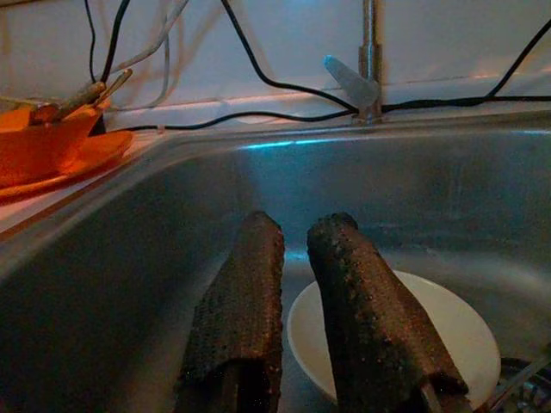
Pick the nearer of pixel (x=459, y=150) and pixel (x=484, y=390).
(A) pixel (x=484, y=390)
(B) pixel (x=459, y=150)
A
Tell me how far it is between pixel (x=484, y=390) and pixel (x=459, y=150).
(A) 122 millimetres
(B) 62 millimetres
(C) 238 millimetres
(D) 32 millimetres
C
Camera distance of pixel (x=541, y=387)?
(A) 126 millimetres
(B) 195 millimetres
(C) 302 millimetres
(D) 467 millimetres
C
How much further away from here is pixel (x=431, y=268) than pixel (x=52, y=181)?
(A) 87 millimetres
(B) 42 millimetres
A
